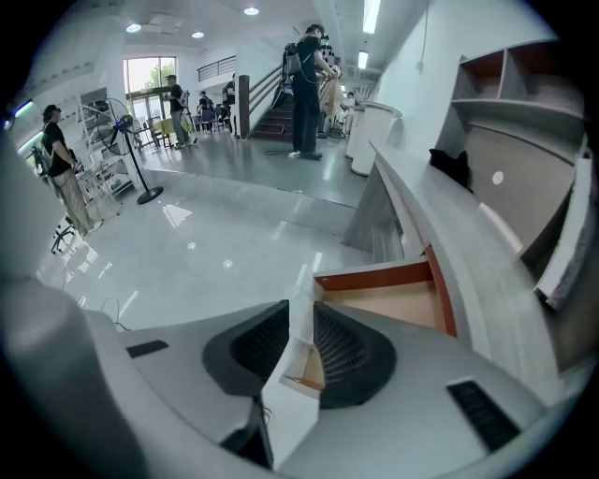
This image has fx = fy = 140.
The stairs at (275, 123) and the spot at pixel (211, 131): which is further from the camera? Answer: spot at pixel (211, 131)
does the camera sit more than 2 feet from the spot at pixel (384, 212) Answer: yes
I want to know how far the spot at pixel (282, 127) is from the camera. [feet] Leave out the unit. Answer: 8
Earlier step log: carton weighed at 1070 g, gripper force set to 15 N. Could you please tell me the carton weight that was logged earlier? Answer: 1070 g
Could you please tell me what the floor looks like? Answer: Shiny, pale grey and reflective
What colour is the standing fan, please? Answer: Black
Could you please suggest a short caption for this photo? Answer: Wide-angle view of a busy indoor workspace
